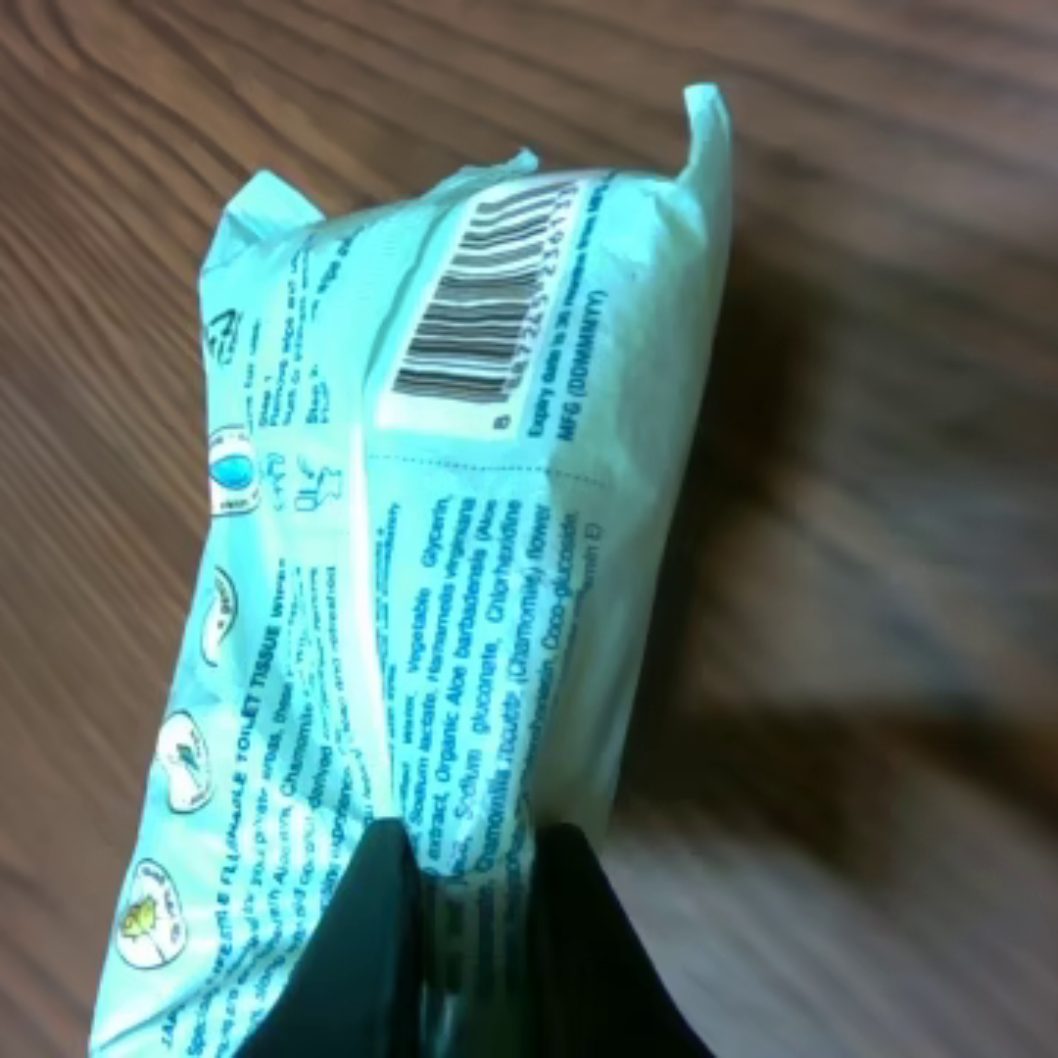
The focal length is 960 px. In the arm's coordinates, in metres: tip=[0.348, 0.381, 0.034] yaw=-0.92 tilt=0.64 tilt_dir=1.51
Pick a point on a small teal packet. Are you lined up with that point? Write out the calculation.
Small teal packet: at (459, 333)
Spot straight below the gripper: (651, 773)
Gap right in the picture ≈ -0.002 m
Gap up in the picture ≈ 0.053 m
Picture right, in the arm's axes = (cos(yaw), sin(yaw)) = (cos(-0.92), sin(-0.92)) = (0.606, -0.796)
Picture up, in the arm's axes = (-sin(yaw), cos(yaw)) = (0.796, 0.606)
Move = gap right · picture right + gap up · picture up = -0.002 · (0.606, -0.796) + 0.053 · (0.796, 0.606) = (0.041, 0.034) m
New position = tip + move = (0.348, 0.381) + (0.041, 0.034) = (0.389, 0.415) m
Distance to move = √(0.041² + 0.034²) = 0.053 m
Lined up (within 0.02 m)? 0.053 ≥ 0.02, so no
